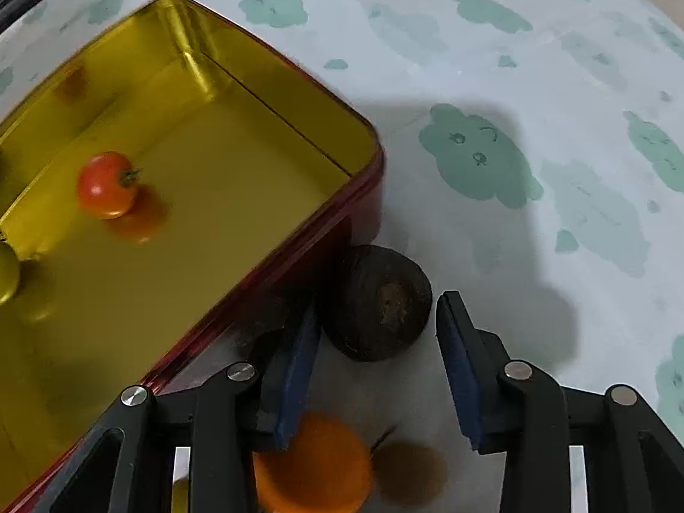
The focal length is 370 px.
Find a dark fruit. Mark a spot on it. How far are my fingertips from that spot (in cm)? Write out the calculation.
Where the fingertips would meet: pixel (381, 308), depth ≈ 12.9 cm
Dark fruit: pixel (380, 303), depth ≈ 10.9 cm
Forward = object depth - fingertip depth = 10.9 - 12.9 = -2.0 cm
Right of the fingertips ≈ 0.0 cm
Down from the fingertips ≈ -0.7 cm
Total distance = √(forward² + right² + down²) = √((-2.0)² + 0.0² + (-0.7)²) = 2.1 cm
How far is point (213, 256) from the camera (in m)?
0.14
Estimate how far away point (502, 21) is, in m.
0.22
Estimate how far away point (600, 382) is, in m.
0.12
